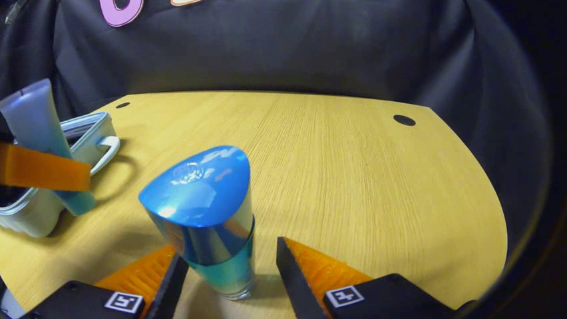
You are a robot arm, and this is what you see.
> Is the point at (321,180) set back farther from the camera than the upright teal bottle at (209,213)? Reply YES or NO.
YES
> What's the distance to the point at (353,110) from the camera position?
Estimated at 483 mm.
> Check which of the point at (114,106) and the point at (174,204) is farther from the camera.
the point at (114,106)
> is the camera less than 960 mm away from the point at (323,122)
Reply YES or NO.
YES
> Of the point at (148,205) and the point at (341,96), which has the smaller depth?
The point at (148,205) sits closer.
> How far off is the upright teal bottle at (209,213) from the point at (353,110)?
Best guess: 486 mm.
